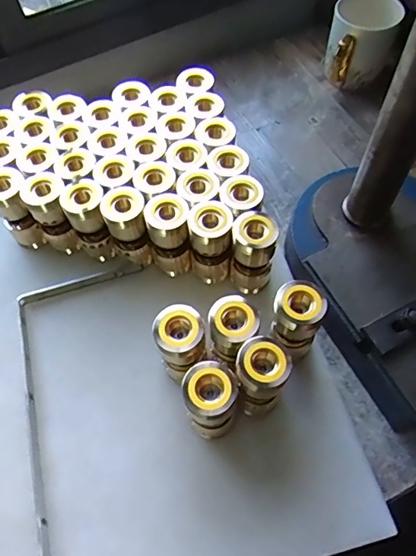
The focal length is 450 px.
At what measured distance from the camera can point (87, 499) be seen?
1.246 feet

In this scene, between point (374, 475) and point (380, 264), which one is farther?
point (380, 264)

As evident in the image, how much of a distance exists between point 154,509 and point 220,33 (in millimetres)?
749

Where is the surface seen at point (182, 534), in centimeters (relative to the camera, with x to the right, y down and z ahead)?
(-2.1, 20.9, 36.9)

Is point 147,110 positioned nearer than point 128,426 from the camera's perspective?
No

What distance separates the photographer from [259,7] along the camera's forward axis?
73.8 cm

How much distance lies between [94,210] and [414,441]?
35.9 cm

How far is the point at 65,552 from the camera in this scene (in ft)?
1.17

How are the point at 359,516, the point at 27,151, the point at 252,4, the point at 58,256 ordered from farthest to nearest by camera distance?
the point at 252,4 → the point at 58,256 → the point at 27,151 → the point at 359,516

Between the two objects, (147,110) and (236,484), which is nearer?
(236,484)

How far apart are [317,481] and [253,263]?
0.20 meters

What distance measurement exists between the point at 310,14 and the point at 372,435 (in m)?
0.61

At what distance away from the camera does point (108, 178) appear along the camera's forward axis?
0.44 meters

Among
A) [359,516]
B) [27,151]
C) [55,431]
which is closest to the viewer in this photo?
[359,516]

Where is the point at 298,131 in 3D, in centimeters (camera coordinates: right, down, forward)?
(11.9, -19.3, 58.9)

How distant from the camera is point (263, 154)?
567 millimetres

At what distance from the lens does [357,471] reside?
389 millimetres

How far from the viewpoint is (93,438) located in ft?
1.34

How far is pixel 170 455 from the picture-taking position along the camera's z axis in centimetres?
40.1

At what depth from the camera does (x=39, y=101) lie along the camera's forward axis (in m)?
0.50

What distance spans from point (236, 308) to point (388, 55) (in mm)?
451

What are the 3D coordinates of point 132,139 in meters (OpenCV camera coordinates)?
(-0.078, -0.144, 0.463)

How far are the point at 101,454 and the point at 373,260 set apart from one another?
1.017 feet
